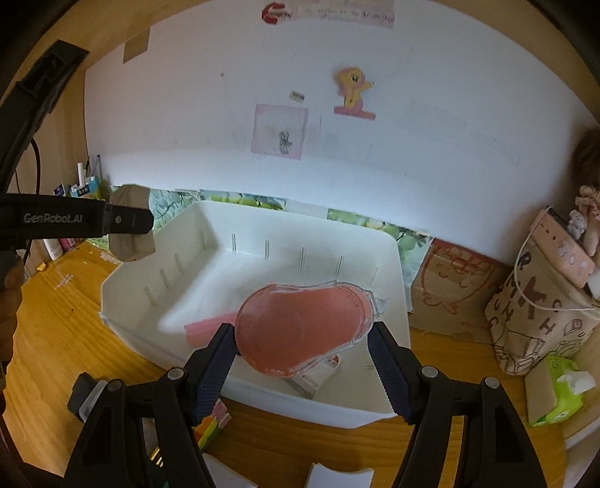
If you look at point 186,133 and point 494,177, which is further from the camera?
point 186,133

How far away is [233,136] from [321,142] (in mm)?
127

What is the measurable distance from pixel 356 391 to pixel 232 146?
1.158 feet

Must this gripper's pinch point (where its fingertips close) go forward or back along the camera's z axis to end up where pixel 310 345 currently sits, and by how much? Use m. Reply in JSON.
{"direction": "back", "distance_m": 0.025}

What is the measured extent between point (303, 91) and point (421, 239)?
25.3cm

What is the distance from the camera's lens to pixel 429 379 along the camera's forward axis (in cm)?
6.4

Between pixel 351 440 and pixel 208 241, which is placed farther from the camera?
pixel 208 241

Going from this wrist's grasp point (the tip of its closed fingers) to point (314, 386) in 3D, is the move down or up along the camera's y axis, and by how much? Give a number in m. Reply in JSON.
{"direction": "down", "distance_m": 0.081}

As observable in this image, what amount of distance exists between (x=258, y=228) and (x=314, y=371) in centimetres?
22.4

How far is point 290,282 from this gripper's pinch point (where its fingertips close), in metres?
0.215

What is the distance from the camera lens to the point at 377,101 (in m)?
0.212

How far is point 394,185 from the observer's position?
0.882 feet

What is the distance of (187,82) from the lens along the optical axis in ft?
0.770

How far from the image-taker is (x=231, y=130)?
0.276m

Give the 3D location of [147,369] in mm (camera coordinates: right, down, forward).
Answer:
(-182, 121, 205)

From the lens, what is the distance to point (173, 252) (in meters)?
0.306

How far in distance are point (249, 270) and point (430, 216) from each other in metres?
0.278

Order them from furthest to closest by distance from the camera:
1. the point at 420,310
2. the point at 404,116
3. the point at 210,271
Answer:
the point at 210,271, the point at 420,310, the point at 404,116

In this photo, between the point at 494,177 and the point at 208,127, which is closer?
the point at 494,177

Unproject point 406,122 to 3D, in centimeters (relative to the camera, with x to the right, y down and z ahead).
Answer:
(12.2, -17.0, 21.7)

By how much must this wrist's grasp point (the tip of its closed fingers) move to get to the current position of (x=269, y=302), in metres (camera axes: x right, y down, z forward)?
(-0.018, -0.018, -0.017)

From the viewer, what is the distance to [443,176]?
0.791ft

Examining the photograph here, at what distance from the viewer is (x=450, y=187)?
245mm

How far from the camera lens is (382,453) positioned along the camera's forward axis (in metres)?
0.163

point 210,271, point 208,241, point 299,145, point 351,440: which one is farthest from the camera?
point 208,241

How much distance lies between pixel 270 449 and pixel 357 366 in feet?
0.435

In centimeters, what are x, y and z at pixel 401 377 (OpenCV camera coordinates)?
(3.4, 3.9, 6.9)
